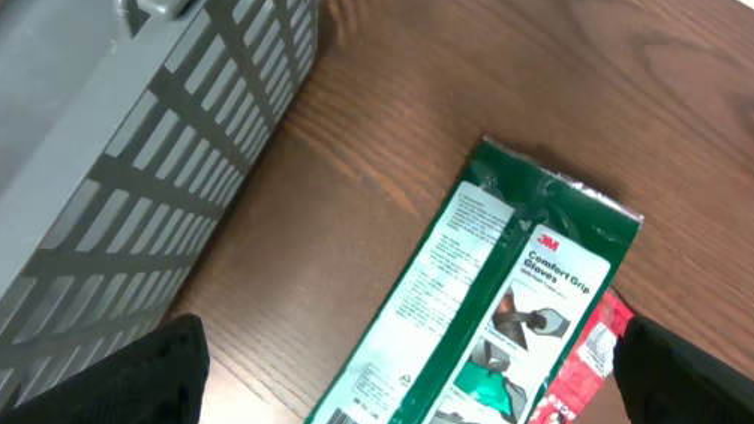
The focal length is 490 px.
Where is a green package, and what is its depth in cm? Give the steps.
Position in the image: (483, 298)
Edge pixels: (396, 283), (552, 380)
Size in the image = √((552 − 396)² + (380 − 283)²) = 184 px
True size ≈ 13.3 cm
Depth = focal length × true size / size in the image = 490 × 13.3 / 184 = 35.4 cm
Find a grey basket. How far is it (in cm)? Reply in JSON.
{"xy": [107, 126], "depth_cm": 15.8}
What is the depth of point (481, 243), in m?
0.38
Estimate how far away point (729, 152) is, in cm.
44.3
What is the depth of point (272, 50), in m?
0.27
